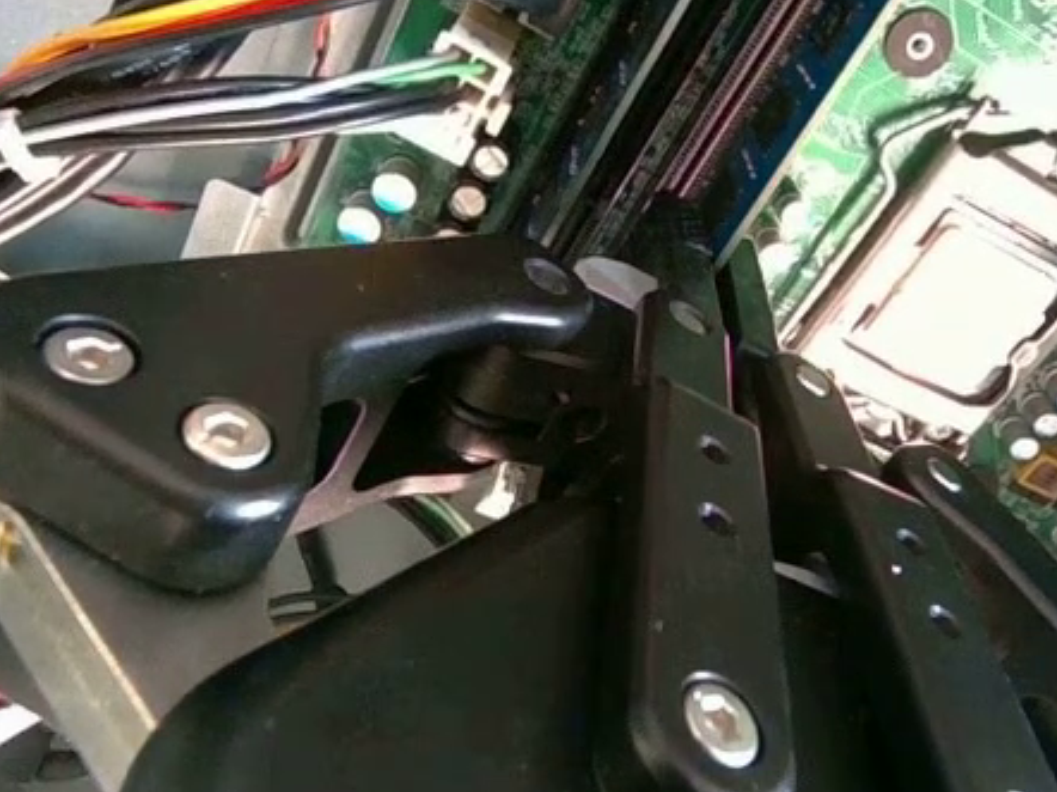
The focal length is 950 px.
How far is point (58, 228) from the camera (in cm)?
19.2
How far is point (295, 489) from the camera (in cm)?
7.3
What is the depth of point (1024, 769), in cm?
7.2
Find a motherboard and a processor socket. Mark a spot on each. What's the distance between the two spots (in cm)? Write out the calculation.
Motherboard: pixel (955, 32), depth ≈ 16.1 cm
Processor socket: pixel (993, 259), depth ≈ 18.0 cm
Offset across the image ≈ 4.0 cm
Depth offset = 18.0 − 16.1 = 1.9 cm
Straight-line distance = √(offset across the image² + depth offset²) = √(4.0² + 1.9²) = 4.4 cm
